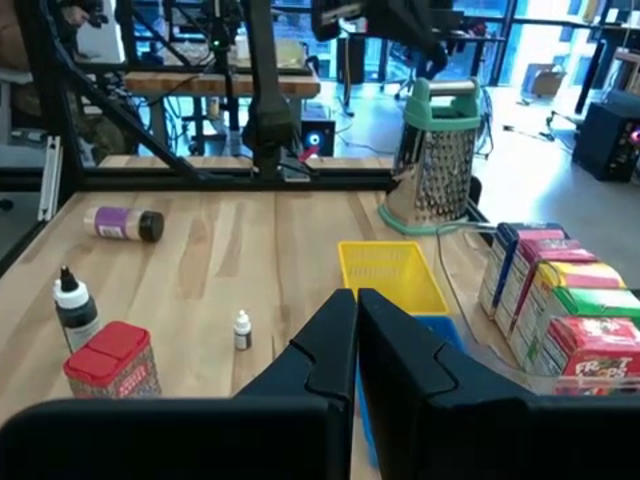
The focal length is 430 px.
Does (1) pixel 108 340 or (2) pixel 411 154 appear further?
(2) pixel 411 154

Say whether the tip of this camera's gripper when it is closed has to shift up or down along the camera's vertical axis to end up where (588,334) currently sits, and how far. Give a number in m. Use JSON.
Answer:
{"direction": "down", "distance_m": 0.060}

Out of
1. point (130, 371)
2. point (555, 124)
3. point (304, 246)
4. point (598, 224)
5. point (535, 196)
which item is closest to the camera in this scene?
point (130, 371)

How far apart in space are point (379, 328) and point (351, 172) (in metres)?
0.843

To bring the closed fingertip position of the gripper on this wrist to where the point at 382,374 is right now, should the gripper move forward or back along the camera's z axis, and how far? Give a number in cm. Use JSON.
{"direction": "back", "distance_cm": 3.2}

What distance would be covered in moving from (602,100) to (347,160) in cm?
318.2

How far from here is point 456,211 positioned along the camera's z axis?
76.4 cm

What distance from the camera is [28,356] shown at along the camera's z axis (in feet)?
1.519

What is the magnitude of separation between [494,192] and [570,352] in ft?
8.926

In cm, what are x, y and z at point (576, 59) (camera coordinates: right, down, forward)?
(267.5, -188.1, 444.8)

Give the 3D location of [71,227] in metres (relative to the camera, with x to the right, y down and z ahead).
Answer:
(-0.401, -0.021, 0.697)

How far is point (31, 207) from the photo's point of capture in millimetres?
816

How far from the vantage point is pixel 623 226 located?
2566mm

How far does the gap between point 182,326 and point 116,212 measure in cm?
24.6

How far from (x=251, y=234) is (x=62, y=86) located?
40.5 centimetres

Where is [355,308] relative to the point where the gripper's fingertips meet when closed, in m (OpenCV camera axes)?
(-0.004, -0.004, -0.017)

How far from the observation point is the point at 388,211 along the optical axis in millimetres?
783

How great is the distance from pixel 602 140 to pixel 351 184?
3.037 m

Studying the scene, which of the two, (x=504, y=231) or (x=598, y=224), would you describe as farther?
(x=598, y=224)

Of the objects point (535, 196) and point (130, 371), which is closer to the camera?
point (130, 371)

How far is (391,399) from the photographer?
0.238ft

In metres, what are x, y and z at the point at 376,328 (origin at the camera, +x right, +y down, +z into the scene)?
(0.011, 0.017, 0.082)

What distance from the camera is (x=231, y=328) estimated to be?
1.701ft

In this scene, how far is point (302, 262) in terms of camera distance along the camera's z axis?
0.646 m

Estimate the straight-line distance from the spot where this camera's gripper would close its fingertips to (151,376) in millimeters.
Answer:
369

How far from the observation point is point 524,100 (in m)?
4.611

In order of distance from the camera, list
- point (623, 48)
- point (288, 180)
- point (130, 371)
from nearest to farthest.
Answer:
1. point (130, 371)
2. point (288, 180)
3. point (623, 48)
